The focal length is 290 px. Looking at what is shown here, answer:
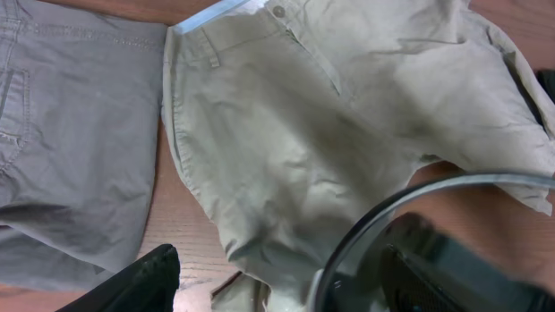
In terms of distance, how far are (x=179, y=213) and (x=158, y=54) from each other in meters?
0.18

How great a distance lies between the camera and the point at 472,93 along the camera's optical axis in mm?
434

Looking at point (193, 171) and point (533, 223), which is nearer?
point (193, 171)

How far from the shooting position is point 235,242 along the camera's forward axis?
1.133 ft

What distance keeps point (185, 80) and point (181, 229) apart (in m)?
0.18

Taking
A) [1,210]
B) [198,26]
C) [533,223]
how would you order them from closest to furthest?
1. [1,210]
2. [198,26]
3. [533,223]

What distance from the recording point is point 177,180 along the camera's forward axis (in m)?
0.34

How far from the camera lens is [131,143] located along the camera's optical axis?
0.31 meters

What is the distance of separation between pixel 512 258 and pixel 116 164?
561mm

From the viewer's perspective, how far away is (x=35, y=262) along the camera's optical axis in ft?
0.90

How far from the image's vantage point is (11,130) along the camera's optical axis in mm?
291

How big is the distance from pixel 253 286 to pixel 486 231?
1.161ft

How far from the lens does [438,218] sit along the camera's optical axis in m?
0.41

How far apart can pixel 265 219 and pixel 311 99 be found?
0.552ft

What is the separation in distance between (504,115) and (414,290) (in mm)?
512

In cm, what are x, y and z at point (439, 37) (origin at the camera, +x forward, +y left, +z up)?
(40.7, -23.1, 16.8)

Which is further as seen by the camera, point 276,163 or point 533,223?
point 533,223

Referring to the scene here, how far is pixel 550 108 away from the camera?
437 millimetres

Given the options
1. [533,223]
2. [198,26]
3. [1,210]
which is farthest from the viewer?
[533,223]

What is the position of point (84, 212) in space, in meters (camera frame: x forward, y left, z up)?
(0.300, 0.199, -0.058)

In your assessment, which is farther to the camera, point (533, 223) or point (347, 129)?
point (533, 223)

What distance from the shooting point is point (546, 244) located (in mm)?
448

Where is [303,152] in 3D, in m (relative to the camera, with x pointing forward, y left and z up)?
(0.380, -0.034, 0.005)
